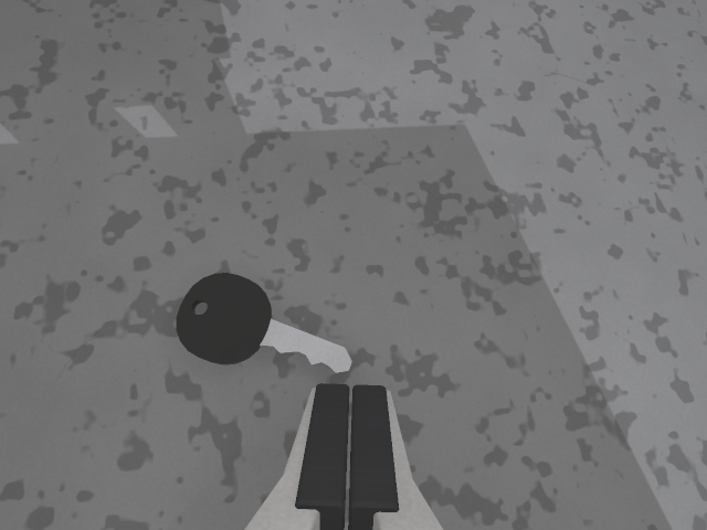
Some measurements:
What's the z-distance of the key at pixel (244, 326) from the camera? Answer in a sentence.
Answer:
In camera coordinates, the key at pixel (244, 326) has a depth of 108 millimetres.
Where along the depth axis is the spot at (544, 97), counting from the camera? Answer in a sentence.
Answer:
The z-distance from the camera to the spot at (544, 97) is 147 millimetres.
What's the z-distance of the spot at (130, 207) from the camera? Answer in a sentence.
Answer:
The depth of the spot at (130, 207) is 118 millimetres.
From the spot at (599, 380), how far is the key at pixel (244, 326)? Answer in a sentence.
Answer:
Taking depth into account, the spot at (599, 380) and the key at pixel (244, 326) are 100 millimetres apart.
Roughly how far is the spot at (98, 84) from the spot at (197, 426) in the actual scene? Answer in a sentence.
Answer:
From the spot at (98, 84) to the spot at (197, 426) it is 106 millimetres.
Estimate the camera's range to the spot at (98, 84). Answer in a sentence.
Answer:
From where the picture was taken, the spot at (98, 84) is about 128 millimetres away.
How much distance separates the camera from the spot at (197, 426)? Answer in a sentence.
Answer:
The distance from the camera to the spot at (197, 426) is 103 millimetres.
